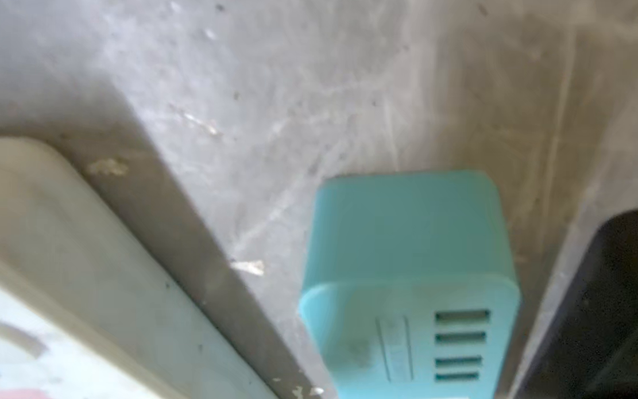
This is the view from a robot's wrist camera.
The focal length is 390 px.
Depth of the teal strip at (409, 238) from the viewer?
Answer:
Approximately 7.9cm.
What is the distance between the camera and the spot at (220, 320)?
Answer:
Approximately 14.5cm.
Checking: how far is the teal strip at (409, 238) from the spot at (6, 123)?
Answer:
Approximately 8.3cm.
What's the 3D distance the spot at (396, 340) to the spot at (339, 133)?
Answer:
Approximately 4.7cm.
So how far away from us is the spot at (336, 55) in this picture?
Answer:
Approximately 7.4cm.
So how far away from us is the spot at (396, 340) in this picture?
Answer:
Approximately 8.9cm.
